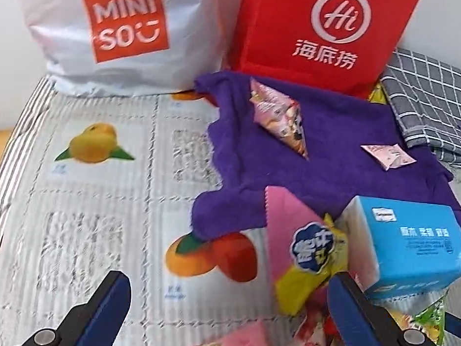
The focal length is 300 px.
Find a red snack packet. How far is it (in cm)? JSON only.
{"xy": [276, 111], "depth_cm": 33.0}
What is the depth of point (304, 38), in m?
0.358
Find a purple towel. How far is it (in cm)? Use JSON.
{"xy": [325, 189], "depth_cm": 33.5}
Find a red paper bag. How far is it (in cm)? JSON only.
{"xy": [328, 3], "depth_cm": 31.1}
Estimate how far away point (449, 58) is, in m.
0.501
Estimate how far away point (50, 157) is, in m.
0.286
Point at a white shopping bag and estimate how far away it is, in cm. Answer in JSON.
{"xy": [159, 18], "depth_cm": 28.8}
